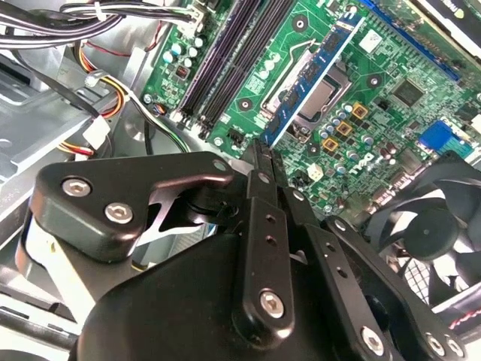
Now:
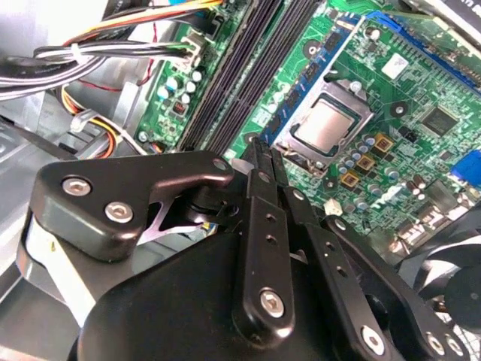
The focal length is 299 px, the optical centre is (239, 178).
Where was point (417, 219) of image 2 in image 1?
[390, 185]
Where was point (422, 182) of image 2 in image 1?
[393, 148]
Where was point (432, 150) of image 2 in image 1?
[402, 120]
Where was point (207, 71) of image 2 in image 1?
[208, 40]
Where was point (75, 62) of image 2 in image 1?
[96, 19]
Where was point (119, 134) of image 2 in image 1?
[127, 94]
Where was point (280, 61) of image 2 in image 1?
[272, 32]
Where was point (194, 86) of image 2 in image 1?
[196, 52]
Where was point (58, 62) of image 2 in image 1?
[81, 17]
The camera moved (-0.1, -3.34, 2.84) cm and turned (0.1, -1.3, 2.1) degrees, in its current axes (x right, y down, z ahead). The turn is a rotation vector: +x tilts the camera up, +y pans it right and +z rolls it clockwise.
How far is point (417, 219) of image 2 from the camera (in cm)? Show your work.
Match in image 1: (390, 185)
Lens distortion: small
Corrected for the turn = (390, 185) rotated by (-0.1, 1.3, -2.1) degrees = (399, 180)
Disparity in y = 180 − 219 = -39 px
Pixels from centre = 180 − 178 = 2 px
Depth = (focal length × move down − pixels from centre × move ahead) ÷ disparity = (299 × (-3.34) − 2 × 2.84) ÷ (-39) = (-998.66 − 5.68) ÷ (-39) = -1004.34 ÷ (-39) = 25.8 cm
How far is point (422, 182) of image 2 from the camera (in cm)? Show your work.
Match in image 1: (393, 148)
Lens distortion: small
Corrected for the turn = (393, 148) rotated by (-0.1, 1.3, -2.1) degrees = (400, 142)
Disparity in y = 142 − 182 = -40 px
Pixels from centre = 142 − 178 = -36 px
Depth = (focal length × move down − pixels from centre × move ahead) ÷ disparity = (299 × (-3.34) − (-36) × 2.84) ÷ (-40) = (-998.66 − (-102.24)) ÷ (-40) = -896.42 ÷ (-40) = 22.4 cm
